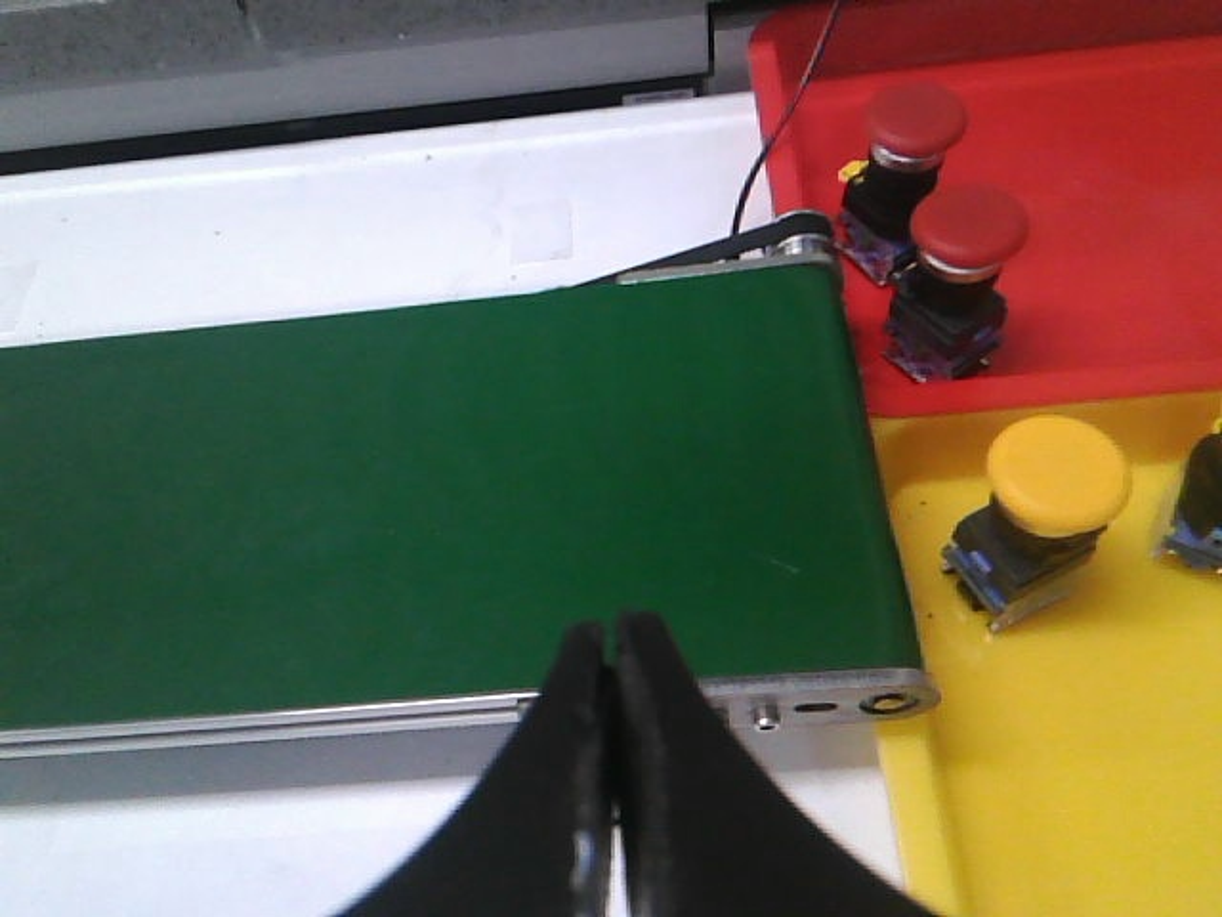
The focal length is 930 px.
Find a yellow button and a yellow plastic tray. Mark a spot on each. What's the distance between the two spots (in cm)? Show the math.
Yellow button: at (1058, 472), depth ≈ 26.2 cm
Yellow plastic tray: at (1058, 788), depth ≈ 28.4 cm
Gap across the image ≈ 9.6 cm
Depth gap = 28.4 - 26.2 = 2.2 cm
Distance = sqrt(gap across the image^2 + depth gap^2) = sqrt(9.6^2 + 2.2^2) = 9.8 cm
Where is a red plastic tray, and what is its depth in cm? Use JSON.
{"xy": [1100, 138], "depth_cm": 43.8}
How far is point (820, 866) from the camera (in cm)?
6.6
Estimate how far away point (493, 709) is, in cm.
26.1
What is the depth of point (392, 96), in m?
0.504
